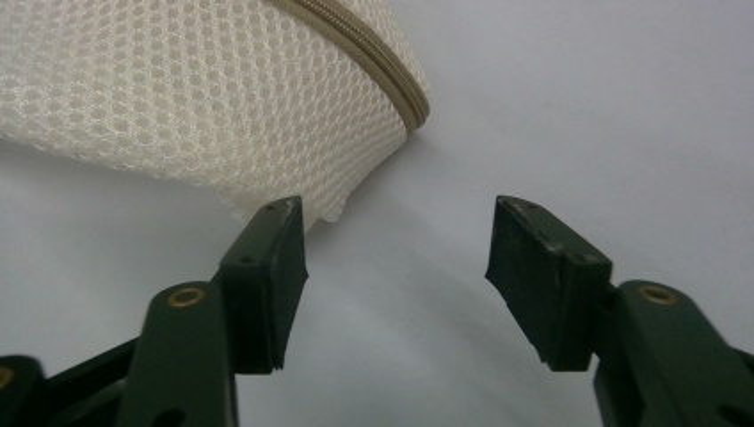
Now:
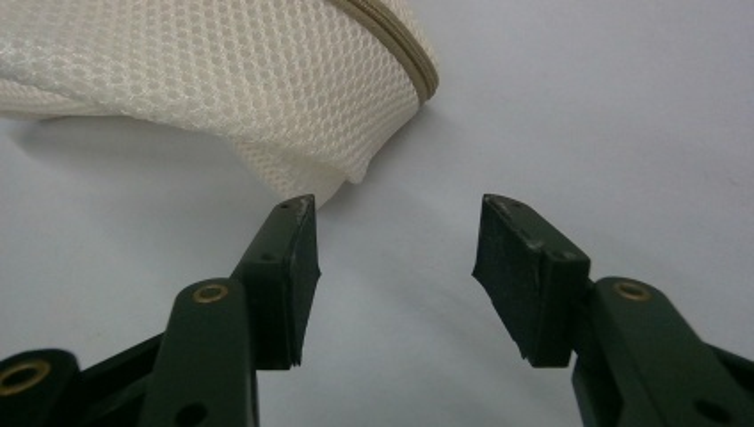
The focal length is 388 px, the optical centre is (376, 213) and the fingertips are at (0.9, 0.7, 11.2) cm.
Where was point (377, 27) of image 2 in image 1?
[358, 51]
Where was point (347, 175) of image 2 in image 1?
[317, 215]
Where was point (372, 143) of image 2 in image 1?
[349, 179]
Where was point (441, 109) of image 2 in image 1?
[433, 136]
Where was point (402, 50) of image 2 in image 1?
[387, 77]
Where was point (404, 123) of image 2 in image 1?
[390, 153]
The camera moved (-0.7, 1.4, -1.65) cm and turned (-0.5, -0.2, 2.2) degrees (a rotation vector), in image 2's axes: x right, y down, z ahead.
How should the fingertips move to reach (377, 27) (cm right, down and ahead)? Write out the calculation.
Match in image 1: (358, 51)
Lens distortion: small
Without the rotation = (358, 51) rotated by (0.5, 0.2, -2.2) degrees = (353, 48)
Disparity in x = 353 - 377 = -24 px
Pixels from centre = 353 - 376 = -23 px
Depth = (focal length × move right - pixels from centre × move ahead) / disparity = (388 × (-0.7) - (-23) × (-1.65)) / (-24) = (-271.6 - 37.95) / (-24) = -309.55 / (-24) = 12.9 cm
Right of the camera = (x - centre x) × depth / focal length = (377 - 376) × 12.9 / 388 = 0.0 cm
Down from the camera = (y - centre y) × depth / focal length = (27 - 213) × 12.9 / 388 = -6.2 cm
From the fingertips = (right, down, depth) - fingertips = (0.0, -6.2, 12.9) - (0.9, 0.7, 11.2) = (-0.9, -6.9, 1.7) cm
Between the fingers? no
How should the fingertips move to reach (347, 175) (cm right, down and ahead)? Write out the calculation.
Match in image 1: (317, 215)
Lens distortion: small
Without the rotation = (317, 215) rotated by (0.5, 0.2, -2.2) degrees = (318, 214)
Disparity in y = 214 - 175 = 39 px
Pixels from centre = 214 - 213 = 1 px
Depth = (focal length × move down - pixels from centre × move ahead) / disparity = (388 × 1.4 - 1 × (-1.65)) / 39 = (543.2 - (-1.65)) / 39 = 544.85 / 39 = 14.0 cm
Right of the camera = (x - centre x) × depth / focal length = (347 - 376) × 14.0 / 388 = -1.0 cm
Down from the camera = (y - centre y) × depth / focal length = (175 - 213) × 14.0 / 388 = -1.4 cm
From the fingertips = (right, down, depth) - fingertips = (-1.0, -1.4, 14.0) - (0.9, 0.7, 11.2) = (-1.9, -2.1, 2.8) cm
Between the fingers? no
